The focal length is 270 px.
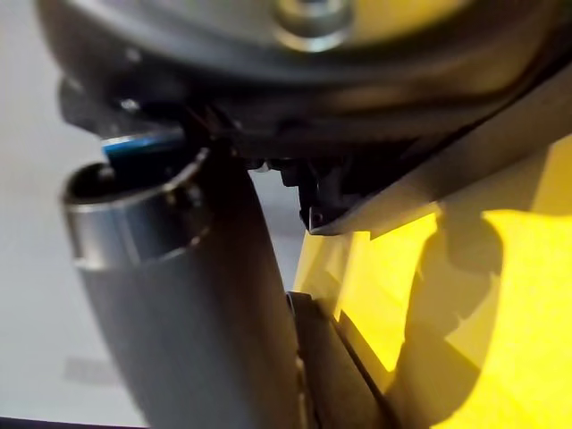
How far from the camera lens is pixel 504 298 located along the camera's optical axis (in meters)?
0.076

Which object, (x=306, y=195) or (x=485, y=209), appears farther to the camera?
(x=306, y=195)

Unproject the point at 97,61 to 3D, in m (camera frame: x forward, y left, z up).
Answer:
(0.050, 0.036, 0.030)

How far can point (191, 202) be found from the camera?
5.3cm

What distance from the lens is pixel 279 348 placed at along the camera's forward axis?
0.073 m

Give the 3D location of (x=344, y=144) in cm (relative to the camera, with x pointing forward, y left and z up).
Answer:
(7.1, -1.4, 2.0)

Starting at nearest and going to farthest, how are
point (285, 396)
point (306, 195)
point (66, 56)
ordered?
point (66, 56) → point (285, 396) → point (306, 195)

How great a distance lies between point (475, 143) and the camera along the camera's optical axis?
0.073 m

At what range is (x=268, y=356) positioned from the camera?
0.068 m

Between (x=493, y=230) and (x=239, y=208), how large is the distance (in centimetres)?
7.7

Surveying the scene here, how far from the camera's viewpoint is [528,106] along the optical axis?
0.060 meters

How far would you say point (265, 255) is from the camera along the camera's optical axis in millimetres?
72

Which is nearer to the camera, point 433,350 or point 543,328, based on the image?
point 543,328

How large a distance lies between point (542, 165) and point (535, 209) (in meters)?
0.012

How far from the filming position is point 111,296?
0.051m

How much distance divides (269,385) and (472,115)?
0.264 ft

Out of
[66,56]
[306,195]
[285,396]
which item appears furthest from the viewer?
[306,195]

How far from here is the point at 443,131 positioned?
2.67 inches

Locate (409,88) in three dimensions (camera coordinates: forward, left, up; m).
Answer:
(0.054, -0.023, 0.026)

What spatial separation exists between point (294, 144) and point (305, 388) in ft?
0.238

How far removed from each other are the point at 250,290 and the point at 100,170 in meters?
0.041

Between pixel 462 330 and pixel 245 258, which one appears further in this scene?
pixel 462 330
